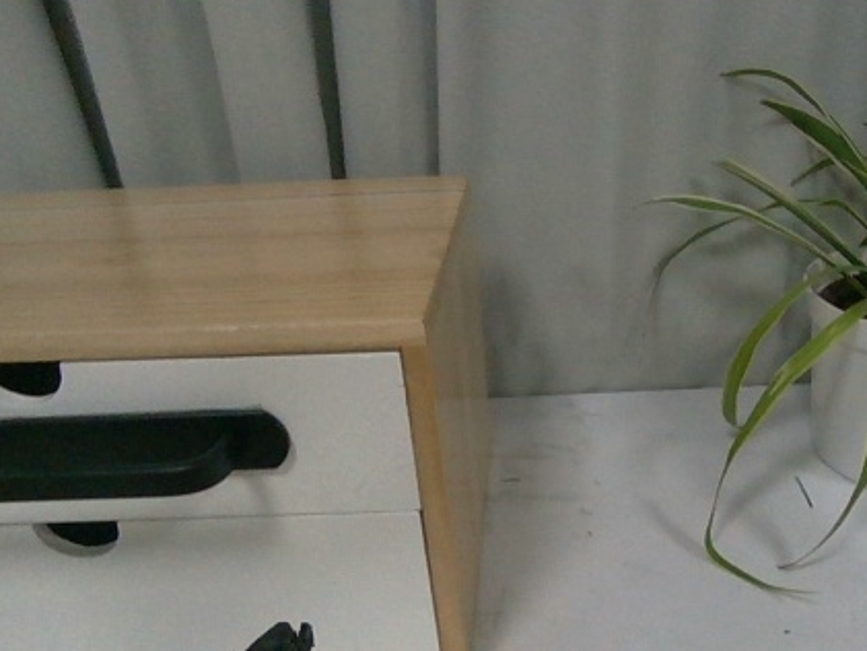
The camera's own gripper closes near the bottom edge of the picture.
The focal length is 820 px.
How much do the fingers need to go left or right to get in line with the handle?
Left by 195 mm
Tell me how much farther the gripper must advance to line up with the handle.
205 mm
